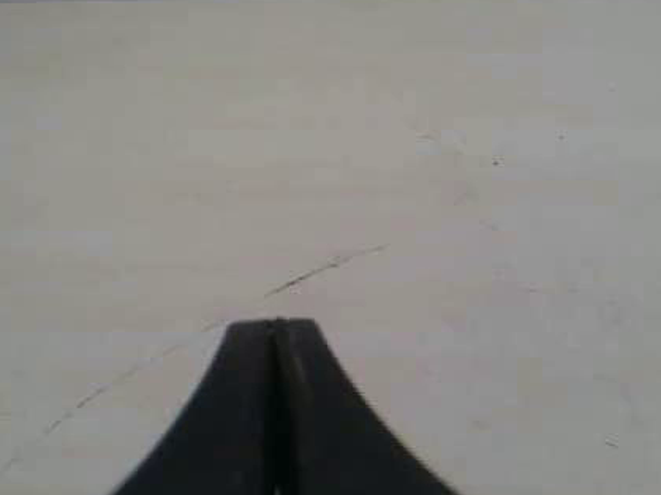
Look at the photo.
The camera sees the thin dark scratch at pixel (296, 280) at a depth of 15 in.
Looking at point (242, 30) and point (196, 437), the camera sits closer to point (196, 437).
In the comparison between point (283, 424) and point (551, 355), the closer to the camera is point (283, 424).
The camera is separated from point (258, 370) by 4 in.
